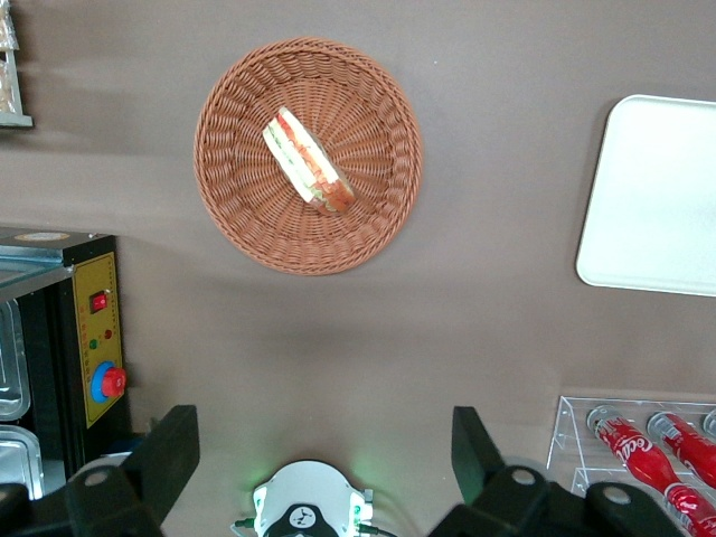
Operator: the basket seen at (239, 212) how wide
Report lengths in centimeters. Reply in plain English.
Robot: Side to side, the width of the basket seen at (239, 212) is about 29.3 centimeters.
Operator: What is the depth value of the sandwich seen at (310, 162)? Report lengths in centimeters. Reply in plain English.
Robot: In this image, the depth of the sandwich seen at (310, 162) is roughly 50.5 centimeters.
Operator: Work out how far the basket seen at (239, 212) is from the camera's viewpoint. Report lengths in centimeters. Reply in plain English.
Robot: In camera coordinates, the basket seen at (239, 212) has a depth of 60.2 centimeters.
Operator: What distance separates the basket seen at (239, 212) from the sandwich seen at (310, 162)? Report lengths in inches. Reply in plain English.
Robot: Measured point to point, the basket seen at (239, 212) and the sandwich seen at (310, 162) are 6.0 inches apart.
